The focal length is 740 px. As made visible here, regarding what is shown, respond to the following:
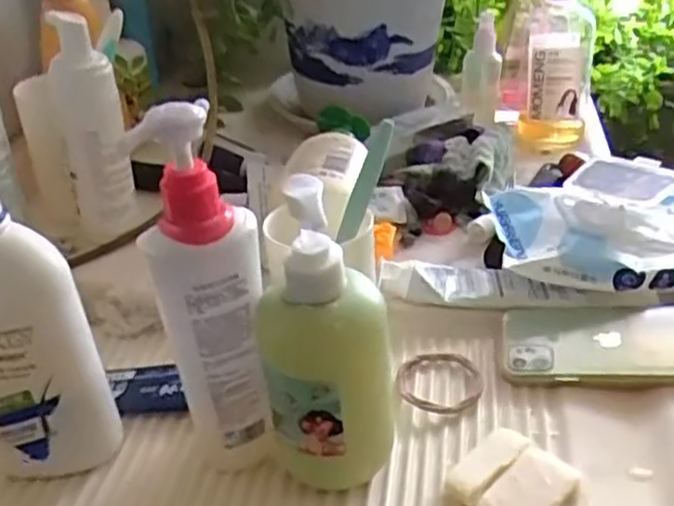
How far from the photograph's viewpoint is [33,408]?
1.407ft

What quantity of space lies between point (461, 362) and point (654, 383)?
0.130m

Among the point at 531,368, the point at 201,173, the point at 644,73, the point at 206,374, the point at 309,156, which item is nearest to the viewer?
the point at 201,173

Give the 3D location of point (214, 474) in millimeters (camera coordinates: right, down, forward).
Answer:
(-73, 132, 445)

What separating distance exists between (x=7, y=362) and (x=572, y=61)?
1.943 ft

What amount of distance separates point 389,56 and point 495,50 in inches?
4.43

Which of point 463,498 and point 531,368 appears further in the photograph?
point 531,368

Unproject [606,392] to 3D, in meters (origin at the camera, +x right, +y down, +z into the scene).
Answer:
(0.179, 0.093, 0.478)

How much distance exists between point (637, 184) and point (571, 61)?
8.25 inches

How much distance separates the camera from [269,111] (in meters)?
0.831

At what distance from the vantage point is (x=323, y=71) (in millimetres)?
810

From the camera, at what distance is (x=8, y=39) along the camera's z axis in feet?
2.422

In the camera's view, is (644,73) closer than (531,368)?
No

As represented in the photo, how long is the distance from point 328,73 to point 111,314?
0.368 meters

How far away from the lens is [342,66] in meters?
0.791

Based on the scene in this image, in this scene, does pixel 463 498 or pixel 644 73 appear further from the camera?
pixel 644 73

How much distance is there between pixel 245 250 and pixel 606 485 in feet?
0.809

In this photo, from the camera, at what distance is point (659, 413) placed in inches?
18.16

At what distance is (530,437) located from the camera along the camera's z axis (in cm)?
45.0

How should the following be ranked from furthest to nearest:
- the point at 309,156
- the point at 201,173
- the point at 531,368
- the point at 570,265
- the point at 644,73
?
the point at 644,73, the point at 309,156, the point at 570,265, the point at 531,368, the point at 201,173

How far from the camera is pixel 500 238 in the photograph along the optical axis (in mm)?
584

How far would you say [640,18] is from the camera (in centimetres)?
119.8

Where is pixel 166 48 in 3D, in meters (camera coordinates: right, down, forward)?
(-0.221, -0.267, 0.999)
